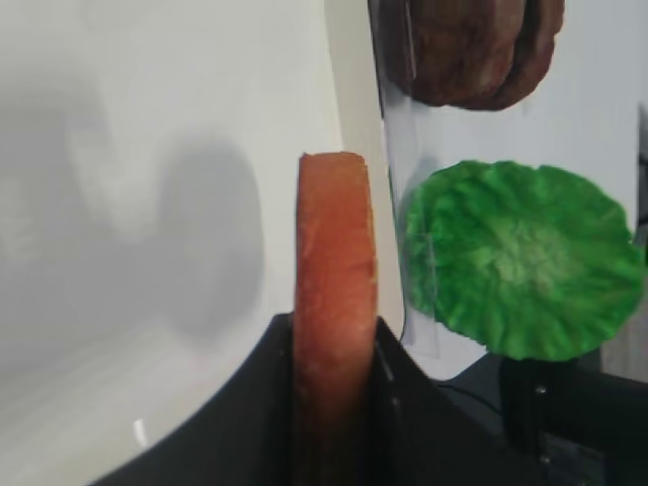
Depth-wise, the spot at 611,201 exceeds the spot at 189,461 by 17.9 cm.
Comparing the spot at 191,47 and the spot at 34,198, the smaller distance from the camera belongs to the spot at 34,198.
The 3D distance between the spot at 611,201 and the spot at 189,461 comes to 24.0 cm.
Going straight from the spot at 280,458 to the spot at 236,128 covers 17.6 cm.
The scene depth at the spot at 581,234 is 25.5 cm.
